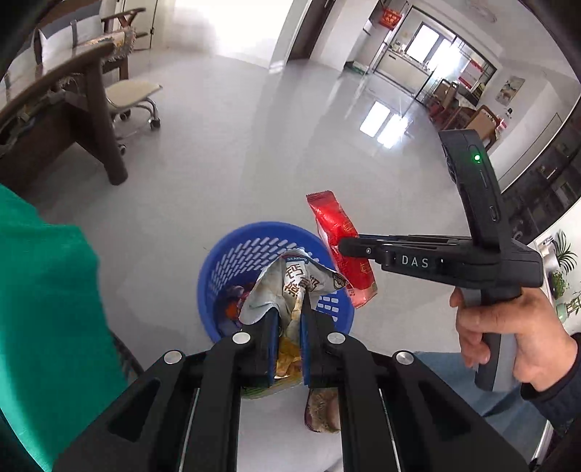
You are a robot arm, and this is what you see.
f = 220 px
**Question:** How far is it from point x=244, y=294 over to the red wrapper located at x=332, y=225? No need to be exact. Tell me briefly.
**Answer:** 302 millimetres

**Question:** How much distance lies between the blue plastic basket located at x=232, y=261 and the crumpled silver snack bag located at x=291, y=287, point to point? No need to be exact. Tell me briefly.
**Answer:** Around 301 millimetres.

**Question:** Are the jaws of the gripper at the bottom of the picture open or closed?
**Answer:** They are nearly closed, with the tips close together at a crumpled wrapper.

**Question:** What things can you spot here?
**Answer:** I can see a blue basket, a crumpled silvery wrapper, a red wrapper, black gripper jaws, a hand holding a black device, green fabric, a chair on wheels, dark wooden furniture and some plants.

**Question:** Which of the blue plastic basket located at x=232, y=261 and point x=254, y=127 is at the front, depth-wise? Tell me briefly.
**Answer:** The blue plastic basket located at x=232, y=261, I think.

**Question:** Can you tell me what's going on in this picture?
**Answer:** Looking down at a pale, shiny floor in a room, a gripper reaches over a blue basket with a crumpled silvery wrapper at its tips, while a person's hand on the right holds a black gripper device with a red wrapper at its end.

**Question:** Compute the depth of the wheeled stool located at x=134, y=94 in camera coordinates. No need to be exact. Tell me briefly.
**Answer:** 528 millimetres.

